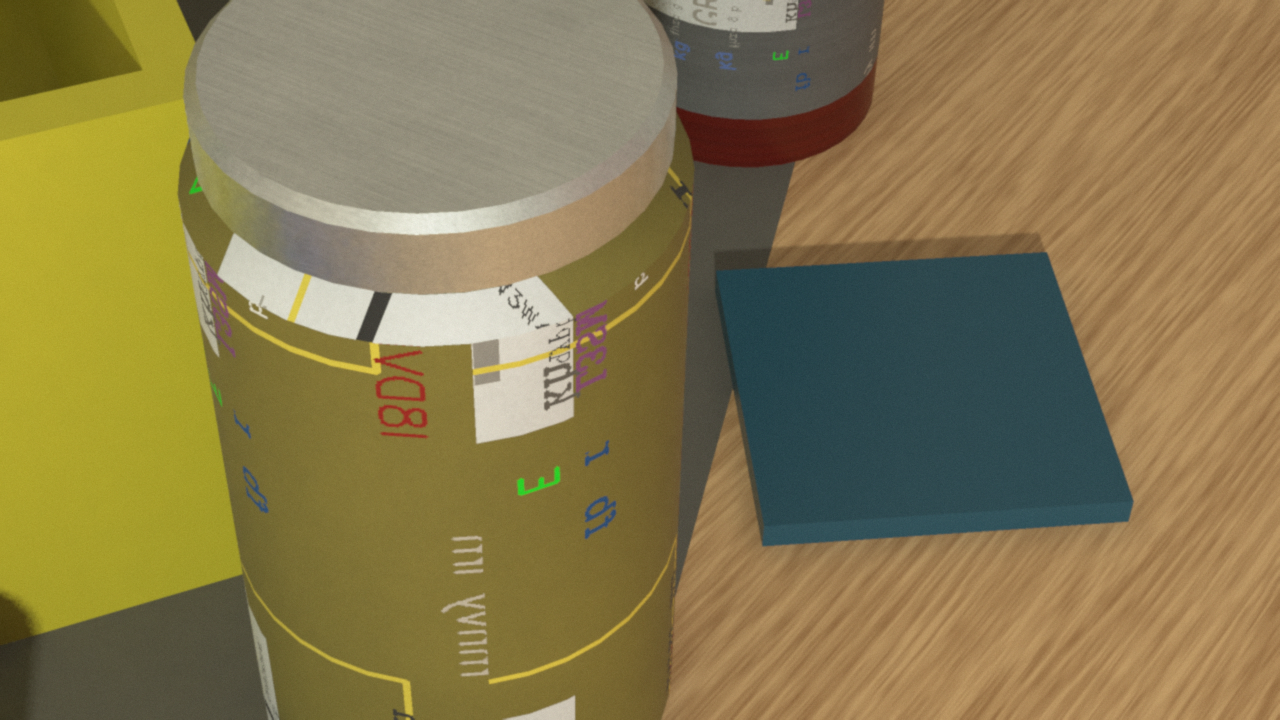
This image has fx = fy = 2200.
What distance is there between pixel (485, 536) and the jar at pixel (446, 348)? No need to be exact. 41 mm
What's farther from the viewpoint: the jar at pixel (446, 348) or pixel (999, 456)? pixel (999, 456)
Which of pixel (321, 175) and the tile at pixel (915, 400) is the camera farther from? the tile at pixel (915, 400)
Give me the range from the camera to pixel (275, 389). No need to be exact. 324 mm
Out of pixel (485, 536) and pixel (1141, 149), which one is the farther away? pixel (1141, 149)
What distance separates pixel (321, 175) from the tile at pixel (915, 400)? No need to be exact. 203 mm
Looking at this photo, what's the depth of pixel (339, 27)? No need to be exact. 326 mm
